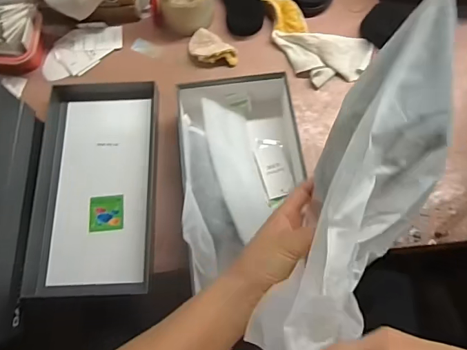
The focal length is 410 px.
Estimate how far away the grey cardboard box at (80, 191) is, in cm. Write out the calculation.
Opposite edges: (95, 84), (84, 296)
Real span ≈ 30.6 cm
Span in the image = √((95 − 84)² + (296 − 84)²) = 212 px
Depth = focal length × real span / span in the image = 410 × 30.6 / 212 = 59.2 cm
